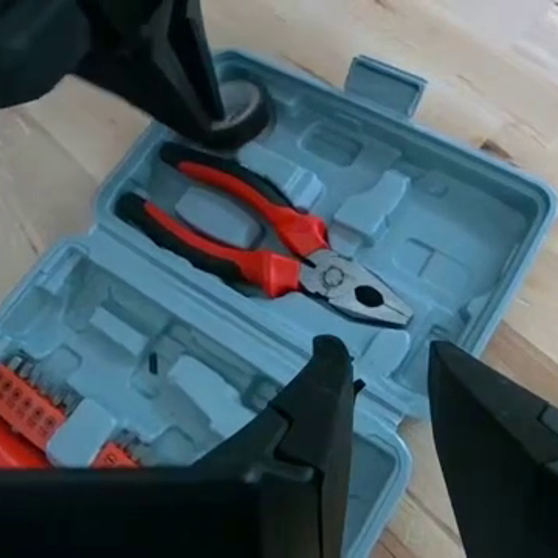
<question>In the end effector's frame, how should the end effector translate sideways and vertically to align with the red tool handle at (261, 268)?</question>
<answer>Left by 5.1 cm, then down by 2.1 cm.</answer>
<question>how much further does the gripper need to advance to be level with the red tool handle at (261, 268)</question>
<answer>12.6 cm.</answer>
